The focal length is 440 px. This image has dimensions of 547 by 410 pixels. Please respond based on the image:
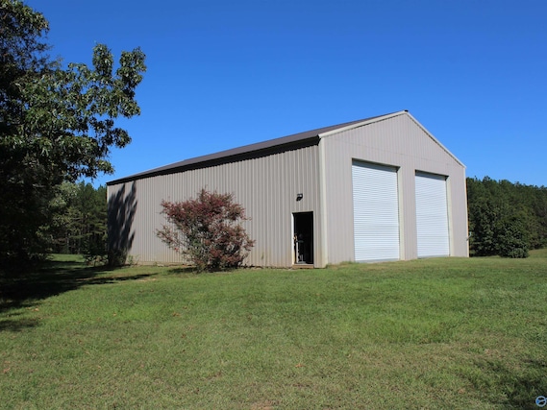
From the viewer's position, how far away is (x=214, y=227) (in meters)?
16.5

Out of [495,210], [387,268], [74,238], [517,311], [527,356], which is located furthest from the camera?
[74,238]

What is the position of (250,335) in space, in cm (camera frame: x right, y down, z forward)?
(-33, 183, 623)

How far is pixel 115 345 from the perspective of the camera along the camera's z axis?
5959 millimetres

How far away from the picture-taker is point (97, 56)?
465 inches

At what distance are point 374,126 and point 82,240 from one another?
57727 mm

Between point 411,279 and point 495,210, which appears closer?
point 411,279

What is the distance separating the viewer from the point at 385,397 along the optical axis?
3.98 meters

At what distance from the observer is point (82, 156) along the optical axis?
11.9m

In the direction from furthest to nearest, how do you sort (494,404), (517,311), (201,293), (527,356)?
(201,293)
(517,311)
(527,356)
(494,404)

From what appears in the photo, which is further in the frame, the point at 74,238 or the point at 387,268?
the point at 74,238

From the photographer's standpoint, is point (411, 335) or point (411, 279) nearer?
point (411, 335)

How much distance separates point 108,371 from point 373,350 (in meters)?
3.05

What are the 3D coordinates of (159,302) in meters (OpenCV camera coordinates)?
(-2.34, 2.00, 9.05)

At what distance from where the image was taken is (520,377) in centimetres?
434

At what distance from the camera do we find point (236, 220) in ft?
62.0

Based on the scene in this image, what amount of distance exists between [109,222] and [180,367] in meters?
25.3

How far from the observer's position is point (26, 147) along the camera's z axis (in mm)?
10216

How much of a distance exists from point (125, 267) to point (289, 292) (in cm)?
1606

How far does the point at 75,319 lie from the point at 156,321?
1.59 meters

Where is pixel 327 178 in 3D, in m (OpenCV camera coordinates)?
(2.00, -1.00, 16.56)

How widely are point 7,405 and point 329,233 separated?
43.9 feet

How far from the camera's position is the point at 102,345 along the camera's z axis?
5956 mm
